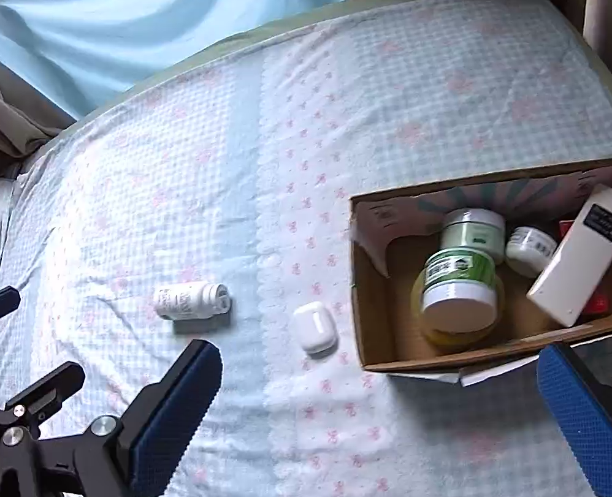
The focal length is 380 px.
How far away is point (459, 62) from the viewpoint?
50.3 cm

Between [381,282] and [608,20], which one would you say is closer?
[381,282]

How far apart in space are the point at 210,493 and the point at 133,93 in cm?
85.3

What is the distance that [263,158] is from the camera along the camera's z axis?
0.57 meters

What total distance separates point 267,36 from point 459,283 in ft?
2.14

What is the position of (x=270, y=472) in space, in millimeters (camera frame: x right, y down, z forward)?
(-53, 262, 388)

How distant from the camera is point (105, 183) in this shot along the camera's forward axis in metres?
0.72

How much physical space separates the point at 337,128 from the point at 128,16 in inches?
32.99

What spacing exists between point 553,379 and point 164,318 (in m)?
0.53

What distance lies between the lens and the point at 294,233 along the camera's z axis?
502mm

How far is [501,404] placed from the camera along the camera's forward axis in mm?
322

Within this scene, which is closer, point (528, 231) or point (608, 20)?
point (528, 231)

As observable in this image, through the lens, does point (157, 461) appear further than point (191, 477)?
No

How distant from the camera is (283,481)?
37.7 centimetres

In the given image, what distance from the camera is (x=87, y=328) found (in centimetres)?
58.7

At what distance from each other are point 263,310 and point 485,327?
272mm

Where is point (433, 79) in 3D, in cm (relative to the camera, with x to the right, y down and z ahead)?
(18.6, -26.0, 51.0)

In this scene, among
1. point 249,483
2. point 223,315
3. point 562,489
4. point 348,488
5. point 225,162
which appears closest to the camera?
point 562,489

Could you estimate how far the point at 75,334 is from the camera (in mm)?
594

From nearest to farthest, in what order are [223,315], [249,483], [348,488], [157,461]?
1. [157,461]
2. [348,488]
3. [249,483]
4. [223,315]

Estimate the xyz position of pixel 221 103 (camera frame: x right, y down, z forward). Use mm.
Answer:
(-169, -269, 666)

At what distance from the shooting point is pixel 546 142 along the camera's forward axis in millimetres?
403

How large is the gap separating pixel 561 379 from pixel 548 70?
1.848 ft
